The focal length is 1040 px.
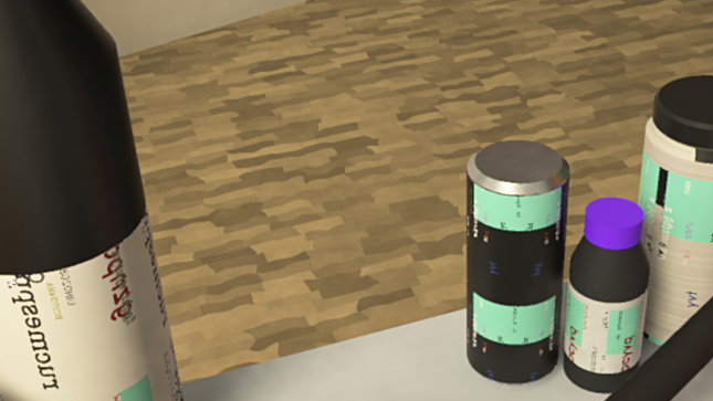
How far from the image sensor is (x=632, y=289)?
54.3 centimetres

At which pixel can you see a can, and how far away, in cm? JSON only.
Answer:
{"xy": [515, 260], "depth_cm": 53.8}

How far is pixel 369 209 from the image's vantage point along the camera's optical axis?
2492 millimetres

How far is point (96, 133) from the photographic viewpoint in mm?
425

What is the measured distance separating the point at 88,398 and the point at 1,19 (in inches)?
7.02

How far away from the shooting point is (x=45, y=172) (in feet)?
1.366

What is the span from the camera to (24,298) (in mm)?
444

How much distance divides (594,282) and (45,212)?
279 mm

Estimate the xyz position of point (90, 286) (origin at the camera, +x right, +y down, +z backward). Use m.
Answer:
(-0.114, 0.037, -0.450)

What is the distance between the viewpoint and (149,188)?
2630 millimetres

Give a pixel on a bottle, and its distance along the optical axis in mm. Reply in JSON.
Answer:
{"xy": [606, 297], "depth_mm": 545}

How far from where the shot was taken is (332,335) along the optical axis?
2.102m

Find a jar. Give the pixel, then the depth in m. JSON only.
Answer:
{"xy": [702, 192], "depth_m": 0.540}

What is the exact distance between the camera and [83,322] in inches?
17.98

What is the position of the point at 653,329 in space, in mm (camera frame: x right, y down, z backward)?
(172, 75, -600)
